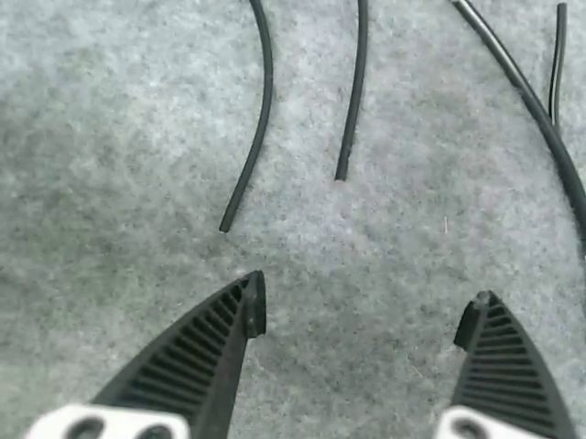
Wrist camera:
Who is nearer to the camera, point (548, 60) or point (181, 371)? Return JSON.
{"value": "point (181, 371)"}
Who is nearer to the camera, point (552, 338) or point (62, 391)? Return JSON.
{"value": "point (62, 391)"}
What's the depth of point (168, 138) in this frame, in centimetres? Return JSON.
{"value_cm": 14.8}
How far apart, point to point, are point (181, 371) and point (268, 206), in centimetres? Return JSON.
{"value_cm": 7.5}
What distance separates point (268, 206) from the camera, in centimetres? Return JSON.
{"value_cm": 15.2}
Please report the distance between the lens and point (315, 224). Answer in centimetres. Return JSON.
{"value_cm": 15.4}
